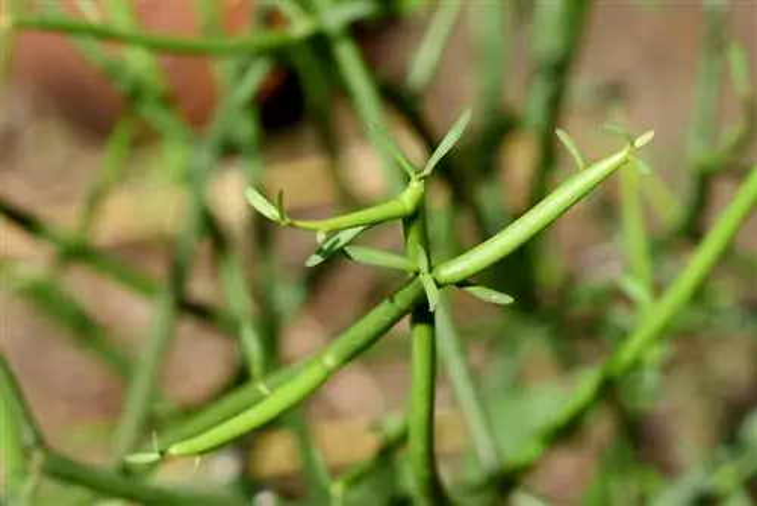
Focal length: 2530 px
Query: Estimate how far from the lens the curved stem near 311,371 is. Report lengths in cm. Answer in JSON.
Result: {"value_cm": 50.5}
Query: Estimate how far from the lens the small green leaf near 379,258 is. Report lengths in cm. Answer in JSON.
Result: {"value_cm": 48.4}
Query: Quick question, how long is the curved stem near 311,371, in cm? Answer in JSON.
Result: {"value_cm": 6.0}
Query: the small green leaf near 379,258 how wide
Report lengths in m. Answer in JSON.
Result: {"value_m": 0.003}
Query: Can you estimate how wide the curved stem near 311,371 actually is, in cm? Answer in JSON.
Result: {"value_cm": 0.5}
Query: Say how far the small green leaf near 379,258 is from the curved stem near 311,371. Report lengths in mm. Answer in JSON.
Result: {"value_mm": 34}
